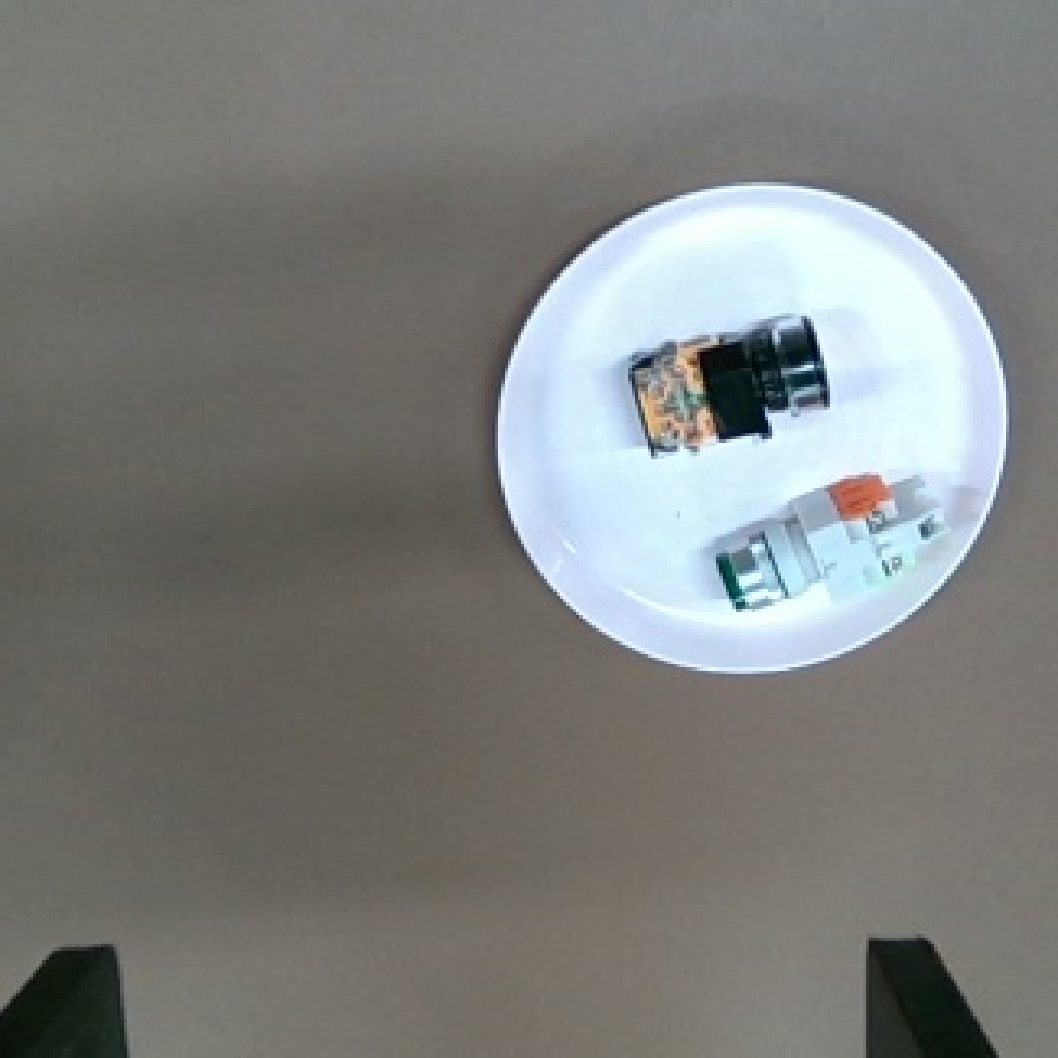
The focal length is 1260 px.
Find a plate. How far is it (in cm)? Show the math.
Pixel: (623, 525)
Edge pixels: (499, 429), (1007, 429)
Size in pixels = 1007 - 499 = 508 px
True size: about 18.5 cm
Depth = focal length * true size / size in pixels = 1260 * 18.5 / 508 = 45.9 cm
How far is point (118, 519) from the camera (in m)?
0.490
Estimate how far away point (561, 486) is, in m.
0.476
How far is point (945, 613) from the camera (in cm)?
49.9
